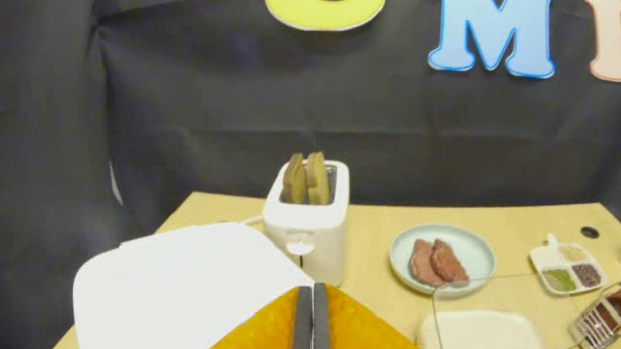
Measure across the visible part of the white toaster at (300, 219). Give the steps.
Physical span ≈ 13.8 cm
Endpoints: (260, 217), (346, 223)
Span in the image = √((346 - 260)² + (223 - 217)²) = 86 px
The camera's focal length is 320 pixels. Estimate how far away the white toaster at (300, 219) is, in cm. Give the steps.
Distance from the camera = focal length × physical span / span in the image = 320 × 13.8 / 86 = 51.3 cm
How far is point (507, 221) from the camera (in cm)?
71.5
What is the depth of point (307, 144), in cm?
89.0
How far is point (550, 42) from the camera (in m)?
0.659
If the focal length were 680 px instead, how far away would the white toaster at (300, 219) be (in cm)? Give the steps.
Distance from the camera = focal length × physical span / span in the image = 680 × 13.8 / 86 = 109.1 cm
